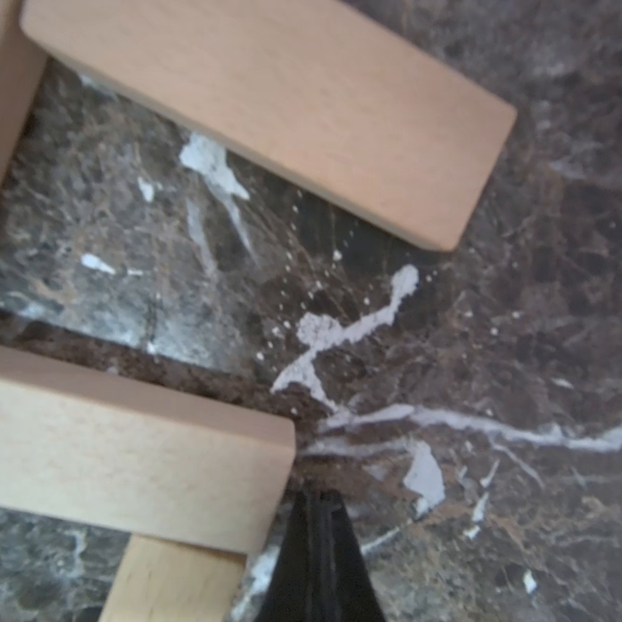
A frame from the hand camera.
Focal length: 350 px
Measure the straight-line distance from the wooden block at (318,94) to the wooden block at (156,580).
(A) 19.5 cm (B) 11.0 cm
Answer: (B)
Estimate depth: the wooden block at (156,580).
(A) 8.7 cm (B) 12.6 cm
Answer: (A)
